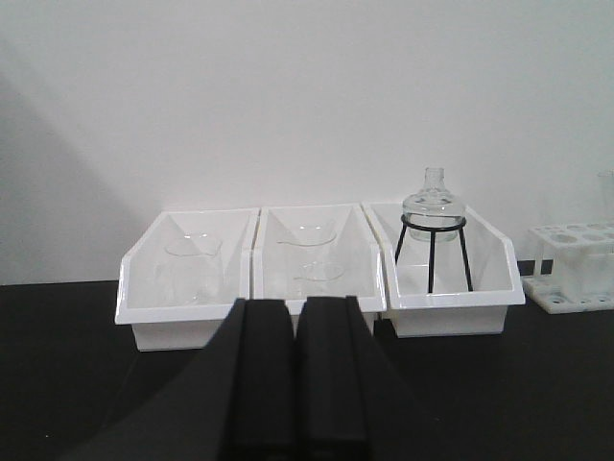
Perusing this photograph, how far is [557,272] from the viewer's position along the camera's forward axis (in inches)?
25.83

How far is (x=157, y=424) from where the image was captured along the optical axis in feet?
0.226

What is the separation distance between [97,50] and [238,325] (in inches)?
26.31

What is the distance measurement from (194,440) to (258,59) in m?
0.653

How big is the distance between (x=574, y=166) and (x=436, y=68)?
26.9 centimetres

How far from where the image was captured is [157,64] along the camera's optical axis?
2.204 feet

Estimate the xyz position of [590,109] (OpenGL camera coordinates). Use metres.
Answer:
(0.432, 0.149, -0.706)

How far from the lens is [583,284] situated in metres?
0.637

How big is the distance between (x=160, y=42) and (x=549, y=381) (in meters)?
0.628

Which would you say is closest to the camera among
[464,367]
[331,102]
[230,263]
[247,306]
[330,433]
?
[330,433]

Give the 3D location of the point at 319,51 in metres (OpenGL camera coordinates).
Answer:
(0.033, 0.222, -0.668)

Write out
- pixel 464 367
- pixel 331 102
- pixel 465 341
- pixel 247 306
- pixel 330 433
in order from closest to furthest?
pixel 330 433 < pixel 247 306 < pixel 464 367 < pixel 465 341 < pixel 331 102

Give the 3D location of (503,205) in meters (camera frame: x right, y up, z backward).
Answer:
(0.325, 0.008, -0.753)

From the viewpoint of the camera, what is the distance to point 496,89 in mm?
692

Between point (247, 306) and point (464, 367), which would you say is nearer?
point (247, 306)

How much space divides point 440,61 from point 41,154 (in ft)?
1.955

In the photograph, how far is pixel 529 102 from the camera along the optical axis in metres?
0.699

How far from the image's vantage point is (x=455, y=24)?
659 mm

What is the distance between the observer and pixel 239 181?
0.731 meters

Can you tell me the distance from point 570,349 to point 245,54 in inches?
21.65

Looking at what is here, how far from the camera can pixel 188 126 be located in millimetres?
701

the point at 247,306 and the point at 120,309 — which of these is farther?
the point at 120,309

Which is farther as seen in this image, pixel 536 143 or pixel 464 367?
pixel 536 143
